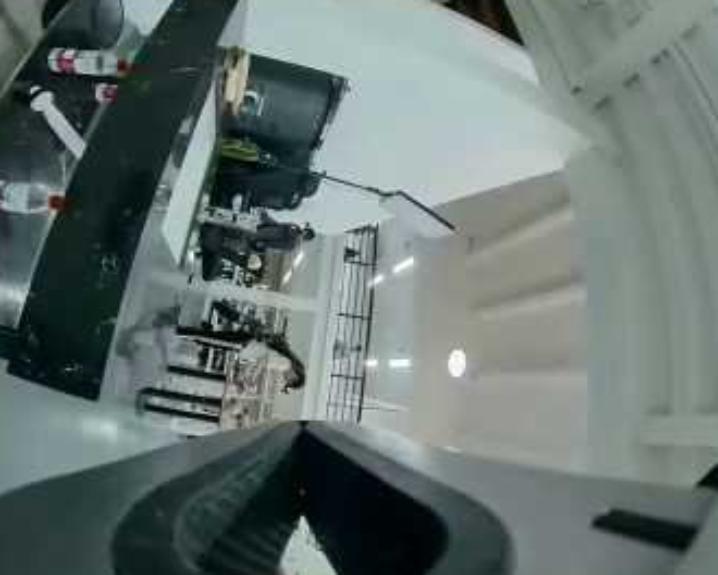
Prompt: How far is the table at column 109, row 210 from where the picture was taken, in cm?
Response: 41.2 centimeters

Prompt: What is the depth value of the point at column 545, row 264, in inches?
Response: 229.0 inches

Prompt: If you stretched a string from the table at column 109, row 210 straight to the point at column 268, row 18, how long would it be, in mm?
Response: 1213 millimeters

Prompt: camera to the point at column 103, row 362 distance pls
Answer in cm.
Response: 36.9 centimeters

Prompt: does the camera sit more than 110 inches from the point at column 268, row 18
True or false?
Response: False

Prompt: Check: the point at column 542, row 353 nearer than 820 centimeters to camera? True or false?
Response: True

